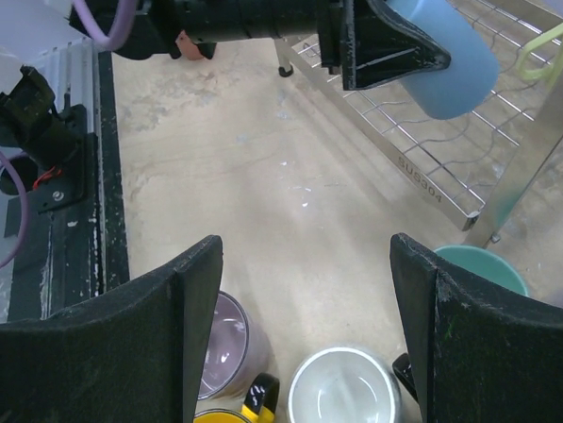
Query: If a level laser beam moves upward across the image from its bottom, which of the white cup at 342,385 or the teal cup at 481,262 does it cross first?
A. the teal cup
B. the white cup
Result: B.
Query: If the picture were rotated 270 degrees clockwise, would the white cup at 342,385 appear below or above the lilac cup at 246,354?
A. below
B. above
Result: B.
Query: If the teal cup at 481,262 is nudged a bit to the left in the camera view, does the horizontal gap between it and the white cup at 342,385 shrink?
A. no
B. yes
Result: B.
Query: If the lilac cup at 246,354 were pushed directly away from the teal cup at 481,262, would it move to the right or left in the image?
A. right
B. left
Result: B.
